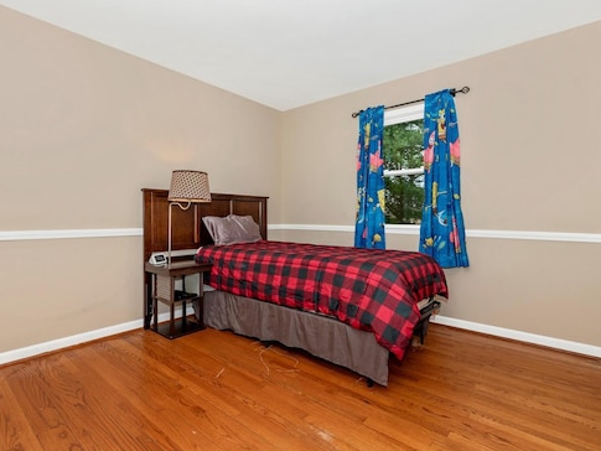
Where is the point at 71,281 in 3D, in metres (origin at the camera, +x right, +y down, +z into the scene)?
(-1.79, 0.43, 2.53)

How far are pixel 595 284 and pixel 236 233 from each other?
2970 mm

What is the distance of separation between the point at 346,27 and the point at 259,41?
0.71m

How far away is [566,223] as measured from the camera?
270cm

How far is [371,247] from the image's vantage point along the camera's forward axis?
3.58 m

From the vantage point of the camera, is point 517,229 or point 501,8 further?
point 517,229

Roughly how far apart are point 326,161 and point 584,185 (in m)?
2.37

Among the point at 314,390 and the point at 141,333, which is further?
the point at 141,333

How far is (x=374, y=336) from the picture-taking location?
2080 millimetres

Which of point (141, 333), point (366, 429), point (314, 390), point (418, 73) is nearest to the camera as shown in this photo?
point (366, 429)

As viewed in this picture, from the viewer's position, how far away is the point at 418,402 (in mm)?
1930

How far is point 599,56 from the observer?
2.54 meters

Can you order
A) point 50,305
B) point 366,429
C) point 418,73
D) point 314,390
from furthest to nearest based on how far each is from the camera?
point 418,73 → point 50,305 → point 314,390 → point 366,429

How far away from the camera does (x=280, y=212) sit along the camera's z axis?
4.56 metres

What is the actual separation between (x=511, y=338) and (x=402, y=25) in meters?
2.66

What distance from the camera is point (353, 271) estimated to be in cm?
220

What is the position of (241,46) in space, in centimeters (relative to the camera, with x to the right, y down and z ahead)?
(-52, -153, 279)

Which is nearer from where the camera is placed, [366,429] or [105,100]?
[366,429]

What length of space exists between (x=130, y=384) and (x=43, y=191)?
1.53 m

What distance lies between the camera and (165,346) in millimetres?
2573

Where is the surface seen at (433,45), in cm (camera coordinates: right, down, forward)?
(110, -151, 283)

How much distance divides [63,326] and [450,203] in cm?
335

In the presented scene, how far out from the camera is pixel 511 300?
2938 mm
